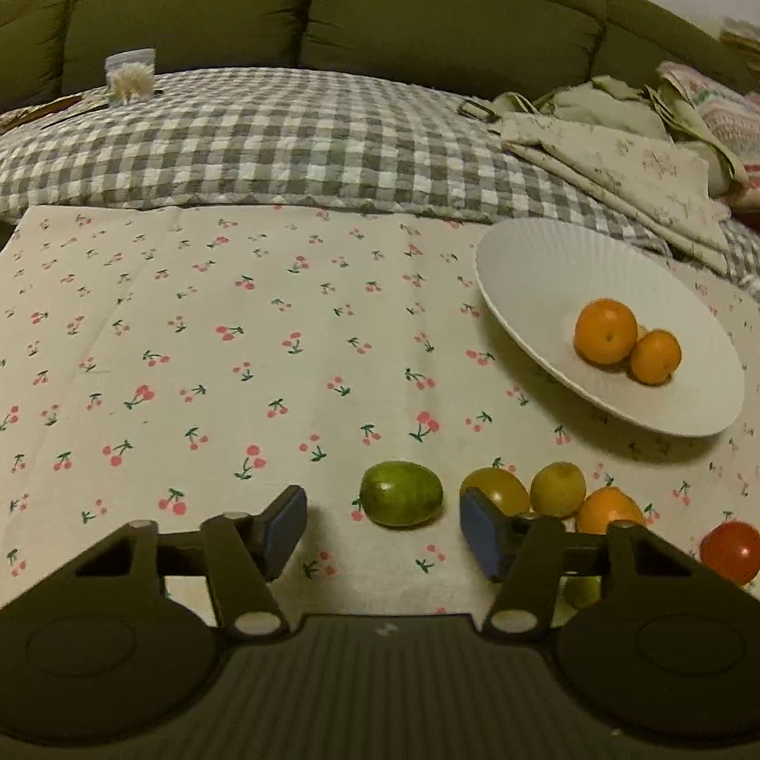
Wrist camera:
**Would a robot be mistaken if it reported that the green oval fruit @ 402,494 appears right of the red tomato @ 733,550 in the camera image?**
yes

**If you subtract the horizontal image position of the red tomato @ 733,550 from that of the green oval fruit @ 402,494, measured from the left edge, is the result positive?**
no

